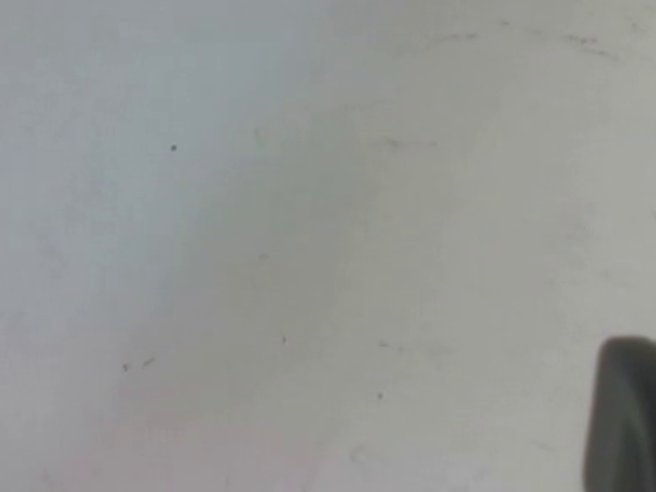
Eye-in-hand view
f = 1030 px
line length the surface at x=101, y=160 to the surface at x=134, y=319: 100 millimetres
the surface at x=101, y=160 z-depth: 553 millimetres
the surface at x=74, y=222 observed depth: 537 millimetres
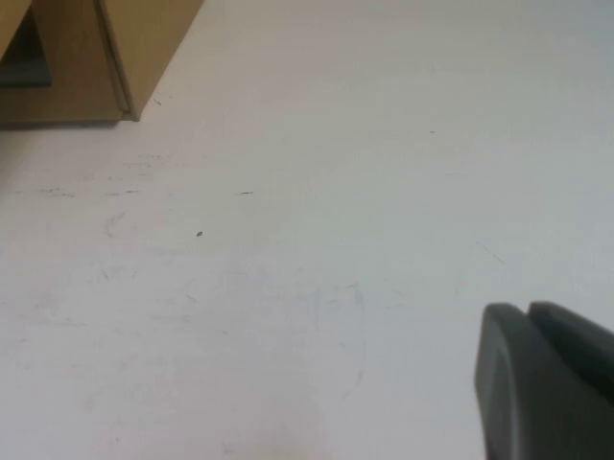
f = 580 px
line length the surface at x=293, y=122 to the surface at x=138, y=71: 123 millimetres
the surface at x=411, y=122 z-depth: 424 millimetres
the surface at x=531, y=294 observed depth: 293 millimetres
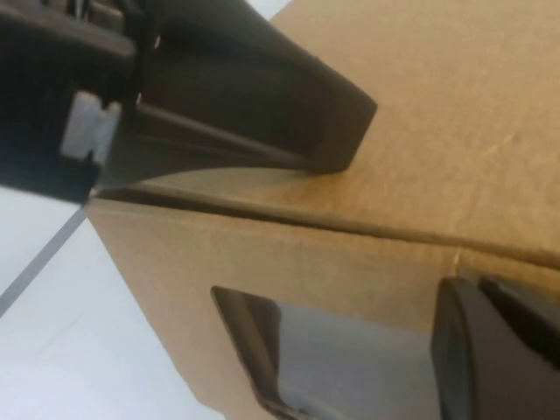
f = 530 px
line length the surface at x=477, y=336 to the surface at x=542, y=305: 21 millimetres
the surface at x=542, y=305 z-depth: 91 millimetres
the surface at x=480, y=275 observed depth: 113 millimetres
